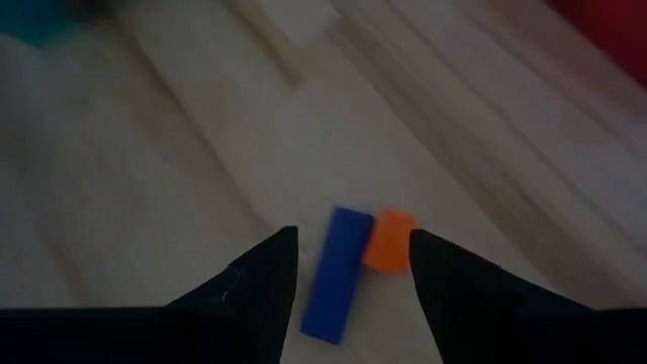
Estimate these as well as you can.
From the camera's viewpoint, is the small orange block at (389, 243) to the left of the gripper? no
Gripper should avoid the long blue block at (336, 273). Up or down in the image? up
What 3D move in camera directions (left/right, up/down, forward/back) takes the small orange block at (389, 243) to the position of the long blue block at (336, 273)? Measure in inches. left 1.1 inches, down 0.8 inches and forward 0.6 inches
